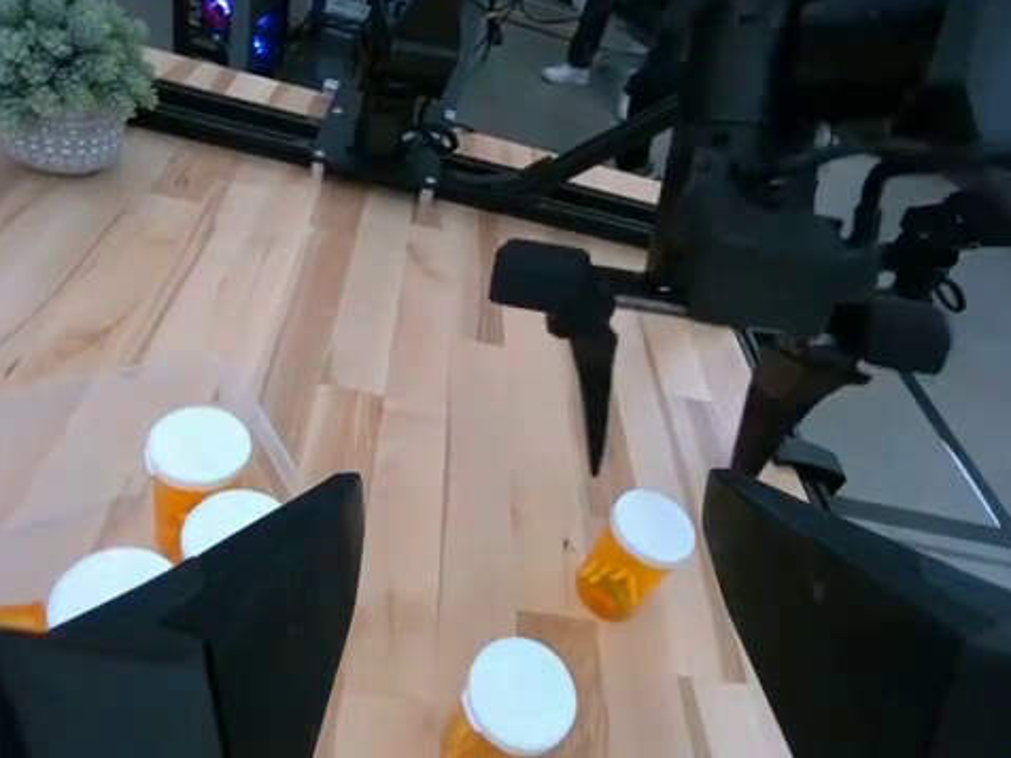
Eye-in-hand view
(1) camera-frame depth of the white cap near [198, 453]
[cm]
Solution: 31.0cm
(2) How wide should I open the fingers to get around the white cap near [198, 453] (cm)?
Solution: 4.5cm
